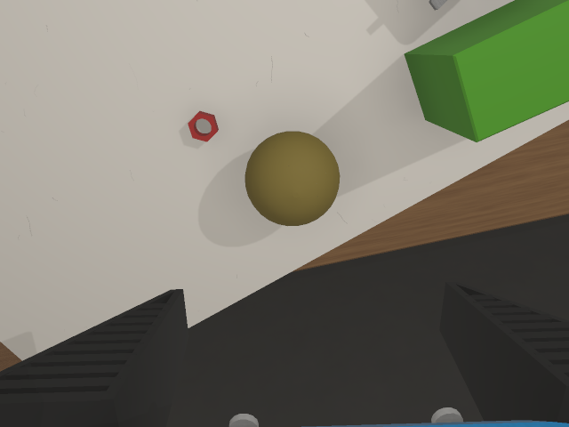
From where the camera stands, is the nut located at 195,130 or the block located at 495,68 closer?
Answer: the block
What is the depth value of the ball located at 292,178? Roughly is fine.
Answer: 212 mm
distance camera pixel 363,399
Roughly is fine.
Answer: 573 mm
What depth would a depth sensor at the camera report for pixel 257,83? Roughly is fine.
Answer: 245 mm
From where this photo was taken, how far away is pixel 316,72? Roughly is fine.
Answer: 245 mm
